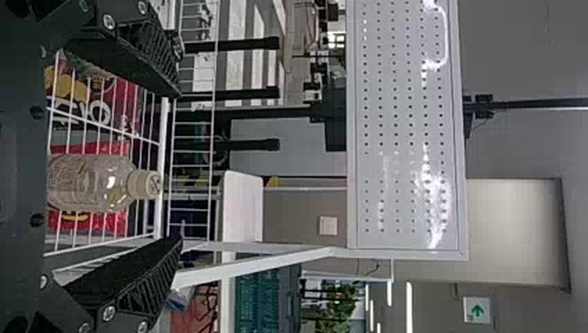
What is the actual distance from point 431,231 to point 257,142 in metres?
1.405

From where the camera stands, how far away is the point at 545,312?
2641 millimetres

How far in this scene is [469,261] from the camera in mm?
1995

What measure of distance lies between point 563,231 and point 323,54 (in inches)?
278.53

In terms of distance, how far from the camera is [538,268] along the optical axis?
193.8 cm

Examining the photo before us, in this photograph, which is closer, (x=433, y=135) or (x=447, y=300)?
(x=433, y=135)

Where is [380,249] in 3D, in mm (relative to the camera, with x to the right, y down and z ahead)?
(130, 133, 475)

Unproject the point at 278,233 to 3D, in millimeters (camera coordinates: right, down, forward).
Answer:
(-148, 496, 2181)

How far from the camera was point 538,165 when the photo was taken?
254.2 cm

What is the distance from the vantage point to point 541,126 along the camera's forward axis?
2570mm

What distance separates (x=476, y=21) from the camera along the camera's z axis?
303.8 centimetres

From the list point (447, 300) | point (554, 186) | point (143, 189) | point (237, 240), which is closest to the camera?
point (143, 189)

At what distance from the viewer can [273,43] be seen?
1.782 metres

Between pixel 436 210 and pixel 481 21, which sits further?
pixel 481 21

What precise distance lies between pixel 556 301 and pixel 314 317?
2.221 m

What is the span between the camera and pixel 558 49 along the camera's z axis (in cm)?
270.5

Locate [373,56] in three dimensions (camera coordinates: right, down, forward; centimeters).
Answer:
(13.3, -19.2, 53.0)

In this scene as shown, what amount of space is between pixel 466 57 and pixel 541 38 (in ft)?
1.991

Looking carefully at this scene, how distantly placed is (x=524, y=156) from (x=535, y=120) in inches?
12.97

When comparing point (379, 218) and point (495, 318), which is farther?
point (495, 318)

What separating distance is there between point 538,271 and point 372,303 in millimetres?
1505

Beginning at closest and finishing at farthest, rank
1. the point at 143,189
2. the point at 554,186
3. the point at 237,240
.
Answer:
the point at 143,189
the point at 237,240
the point at 554,186

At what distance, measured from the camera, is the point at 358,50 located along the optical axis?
0.534 metres
